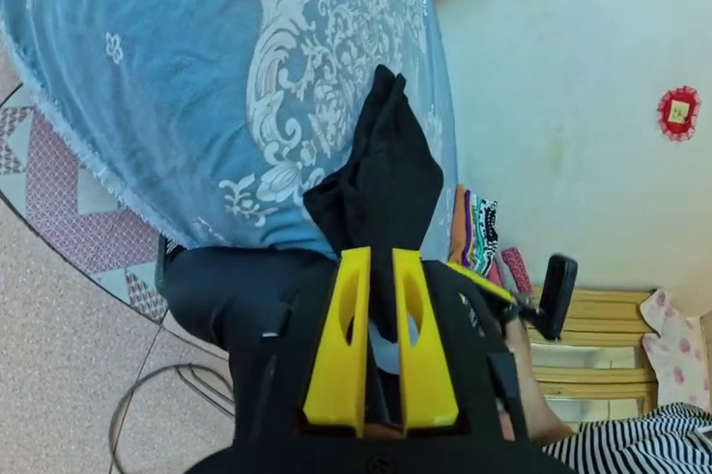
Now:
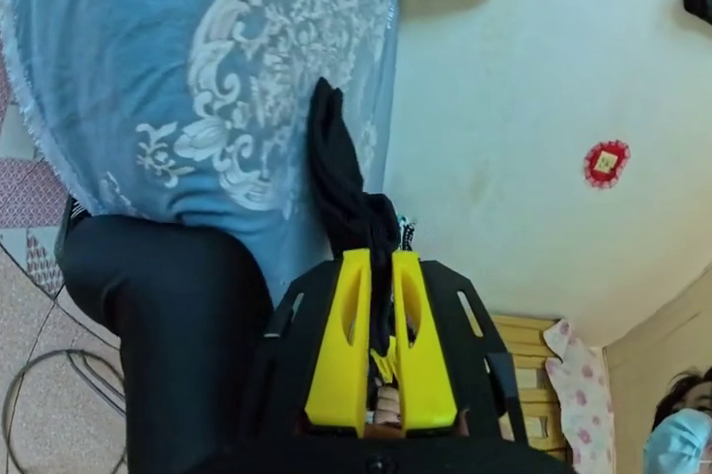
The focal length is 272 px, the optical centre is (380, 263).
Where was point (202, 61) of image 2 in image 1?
[260, 117]
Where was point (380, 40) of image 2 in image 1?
[421, 29]
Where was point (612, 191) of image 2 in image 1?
[691, 142]
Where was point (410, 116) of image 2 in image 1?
[471, 97]
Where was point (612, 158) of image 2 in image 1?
[684, 106]
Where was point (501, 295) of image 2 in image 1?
[596, 269]
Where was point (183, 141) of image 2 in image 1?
[263, 188]
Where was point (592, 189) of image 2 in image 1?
[671, 143]
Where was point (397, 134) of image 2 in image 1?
[463, 117]
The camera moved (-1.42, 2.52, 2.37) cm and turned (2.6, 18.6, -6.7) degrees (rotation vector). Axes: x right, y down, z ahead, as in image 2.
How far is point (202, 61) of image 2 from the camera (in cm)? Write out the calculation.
Same point in image 1: (260, 117)
Lens distortion: too large to triangulate
Depth by eye ~ 16.7 cm
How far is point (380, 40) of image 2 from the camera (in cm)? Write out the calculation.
Same point in image 1: (421, 29)
Lens distortion: too large to triangulate
Depth by eye ~ 84.2 cm
